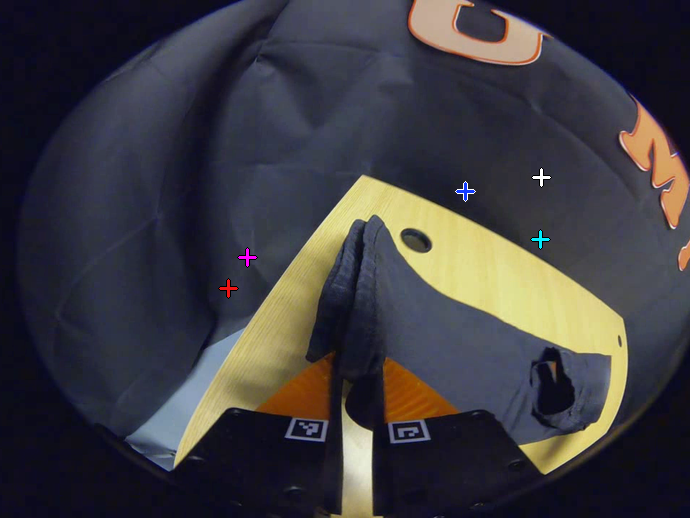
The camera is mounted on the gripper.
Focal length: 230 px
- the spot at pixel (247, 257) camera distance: 0.638 m
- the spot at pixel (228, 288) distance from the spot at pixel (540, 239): 0.922 m
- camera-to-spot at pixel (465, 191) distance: 0.496 m
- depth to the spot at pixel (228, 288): 0.641 m
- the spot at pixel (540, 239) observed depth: 0.457 m
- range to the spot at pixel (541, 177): 0.354 m
